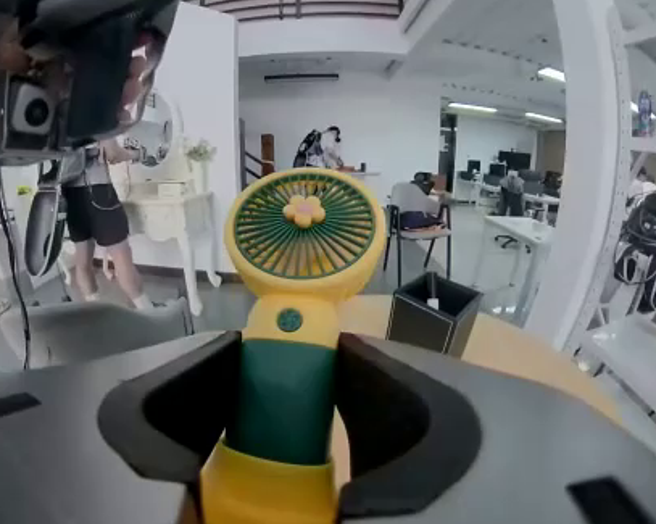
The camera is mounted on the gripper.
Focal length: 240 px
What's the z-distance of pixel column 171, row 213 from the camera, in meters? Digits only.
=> 1.251
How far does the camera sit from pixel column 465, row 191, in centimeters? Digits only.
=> 522.4
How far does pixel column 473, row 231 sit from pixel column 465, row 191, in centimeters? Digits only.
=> 196.8
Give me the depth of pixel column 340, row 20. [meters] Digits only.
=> 2.179
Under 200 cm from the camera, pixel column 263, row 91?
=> no
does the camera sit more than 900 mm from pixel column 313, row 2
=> yes
